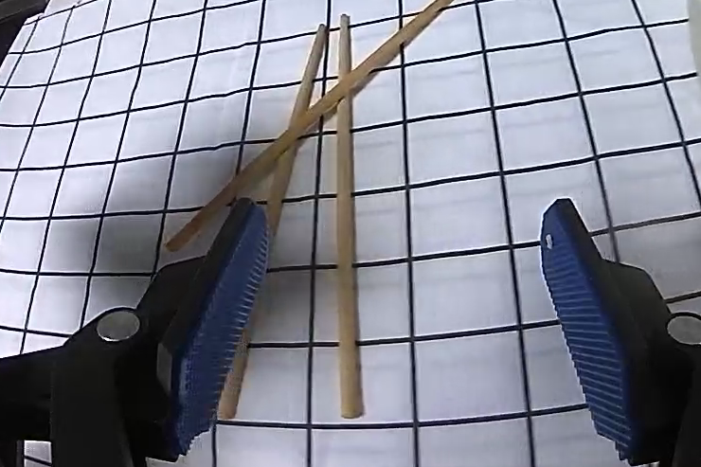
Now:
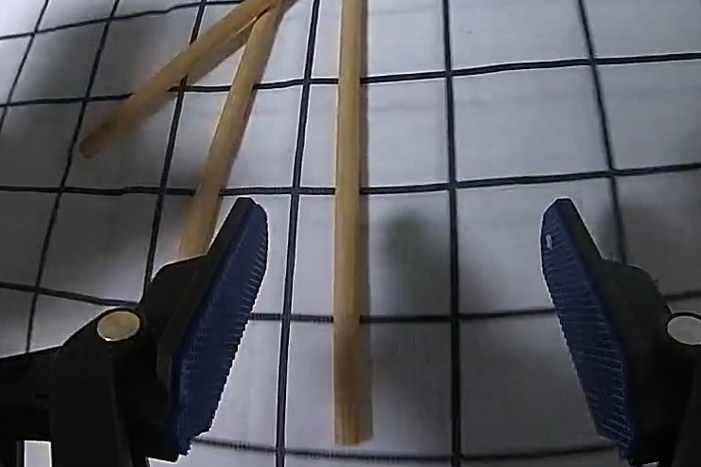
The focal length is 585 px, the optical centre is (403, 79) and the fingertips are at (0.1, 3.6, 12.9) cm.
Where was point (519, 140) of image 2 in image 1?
[451, 230]
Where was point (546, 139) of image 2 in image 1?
[469, 229]
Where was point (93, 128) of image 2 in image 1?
[173, 232]
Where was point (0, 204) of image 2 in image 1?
[104, 288]
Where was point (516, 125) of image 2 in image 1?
[450, 220]
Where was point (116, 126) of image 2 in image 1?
[191, 230]
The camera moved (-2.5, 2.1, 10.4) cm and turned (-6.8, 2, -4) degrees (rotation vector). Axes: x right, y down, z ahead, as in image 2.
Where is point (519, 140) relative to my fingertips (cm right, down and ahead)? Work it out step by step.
Same point in image 1: (451, 230)
Lens distortion: small
With the camera's turn undone = (451, 230) rotated by (6.8, -2, 4) degrees = (422, 160)
Disparity in x = 422 − 519 = -97 px
Pixels from centre = 422 − 403 = 19 px
Depth = (focal length × move right − pixels from centre × move ahead) ÷ disparity = (585 × (-2.5) − 19 × 10.4) ÷ (-97) = (-1462.5 − 197.6) ÷ (-97) = -1660.1 ÷ (-97) = 17.1 cm
Right of the camera = (x − centre x) × depth ÷ focal length = (519 − 403) × 17.1 ÷ 585 = 3.4 cm
Down from the camera = (y − centre y) × depth ÷ focal length = (140 − 79) × 17.1 ÷ 585 = 1.8 cm
From the fingertips = (right, down, depth) − fingertips = (3.4, 1.8, 17.1) − (0.1, 3.6, 12.9) = (3.3, -1.8, 4.2) cm
Between the fingers? no
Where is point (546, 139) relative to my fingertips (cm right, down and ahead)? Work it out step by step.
Same point in image 1: (469, 229)
Lens distortion: small
With the camera's turn undone = (469, 229) rotated by (6.8, -2, 4) degrees = (439, 160)
Disparity in x = 439 − 546 = -107 px
Pixels from centre = 439 − 403 = 36 px
Depth = (focal length × move right − pixels from centre × move ahead) ÷ disparity = (585 × (-2.5) − 36 × 10.4) ÷ (-107) = (-1462.5 − 374.4) ÷ (-107) = -1836.9 ÷ (-107) = 17.2 cm
Right of the camera = (x − centre x) × depth ÷ focal length = (546 − 403) × 17.2 ÷ 585 = 4.2 cm
Down from the camera = (y − centre y) × depth ÷ focal length = (139 − 79) × 17.2 ÷ 585 = 1.8 cm
From the fingertips = (right, down, depth) − fingertips = (4.2, 1.8, 17.2) − (0.1, 3.6, 12.9) = (4.1, -1.8, 4.3) cm
Between the fingers? no
